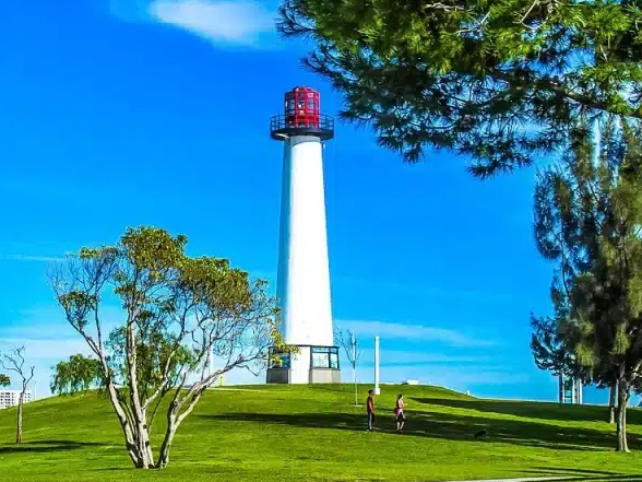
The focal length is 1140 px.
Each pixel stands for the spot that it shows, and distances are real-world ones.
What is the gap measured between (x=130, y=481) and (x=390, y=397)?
48.0 m

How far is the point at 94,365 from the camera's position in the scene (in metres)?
64.8

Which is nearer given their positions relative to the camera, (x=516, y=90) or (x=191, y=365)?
(x=516, y=90)

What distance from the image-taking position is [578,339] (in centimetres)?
5436

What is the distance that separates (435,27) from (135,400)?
92.9 feet

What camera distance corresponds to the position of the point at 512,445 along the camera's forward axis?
5401cm

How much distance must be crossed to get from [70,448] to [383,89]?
3897cm

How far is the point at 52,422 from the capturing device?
70495 millimetres

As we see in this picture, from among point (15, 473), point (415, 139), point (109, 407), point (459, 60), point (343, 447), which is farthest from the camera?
point (109, 407)

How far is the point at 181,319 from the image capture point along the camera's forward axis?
4096 centimetres

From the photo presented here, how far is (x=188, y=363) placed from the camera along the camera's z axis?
138 feet

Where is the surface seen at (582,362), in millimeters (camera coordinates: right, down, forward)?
(12234, 5675, 53619)

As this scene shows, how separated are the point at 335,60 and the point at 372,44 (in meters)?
3.12

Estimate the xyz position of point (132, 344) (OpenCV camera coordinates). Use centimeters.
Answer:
(-667, 367, 4032)

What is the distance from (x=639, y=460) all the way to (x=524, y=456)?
15.5 ft

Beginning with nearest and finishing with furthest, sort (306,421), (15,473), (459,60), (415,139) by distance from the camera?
(459,60), (415,139), (15,473), (306,421)

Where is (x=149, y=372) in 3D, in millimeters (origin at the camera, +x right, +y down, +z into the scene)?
(-6437, 4903, 42610)

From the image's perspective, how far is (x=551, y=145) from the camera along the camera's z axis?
17677 millimetres

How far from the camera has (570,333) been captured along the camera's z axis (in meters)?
54.9

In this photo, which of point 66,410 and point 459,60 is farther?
point 66,410

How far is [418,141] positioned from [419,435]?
39441 millimetres

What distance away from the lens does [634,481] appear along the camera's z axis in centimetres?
3155

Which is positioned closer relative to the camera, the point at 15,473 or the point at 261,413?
the point at 15,473
